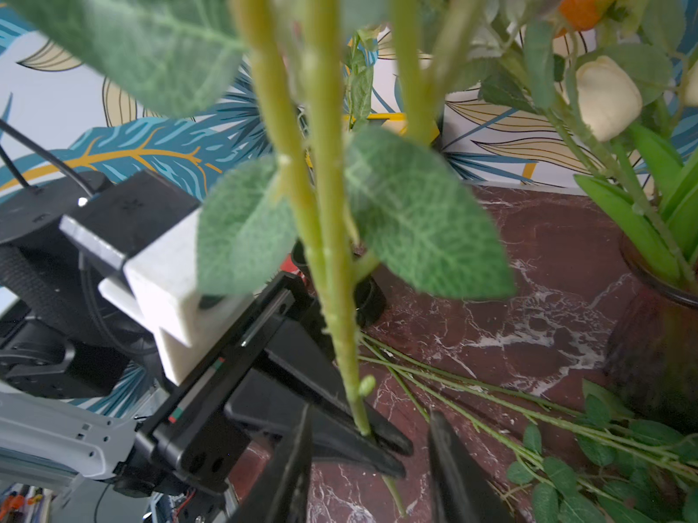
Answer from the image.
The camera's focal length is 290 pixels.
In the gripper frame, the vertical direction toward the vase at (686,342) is down.
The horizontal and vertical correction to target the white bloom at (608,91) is 14.0cm to the right and 9.2cm up.
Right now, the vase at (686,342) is 27.6cm from the gripper tips.
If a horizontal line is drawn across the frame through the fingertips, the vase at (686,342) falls above it.
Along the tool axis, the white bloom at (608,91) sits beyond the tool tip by 13.2cm.
